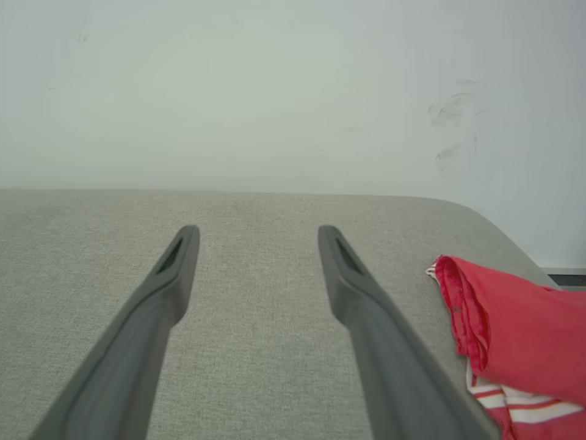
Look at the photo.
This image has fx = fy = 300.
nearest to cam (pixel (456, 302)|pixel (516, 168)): Pixel (456, 302)
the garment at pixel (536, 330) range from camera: 10.3 in
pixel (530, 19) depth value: 21.7 in
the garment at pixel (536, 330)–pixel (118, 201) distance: 21.2 in
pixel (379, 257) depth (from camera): 14.7 in
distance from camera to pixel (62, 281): 11.5 in
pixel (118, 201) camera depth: 18.0 in
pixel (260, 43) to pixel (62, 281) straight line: 20.3 in
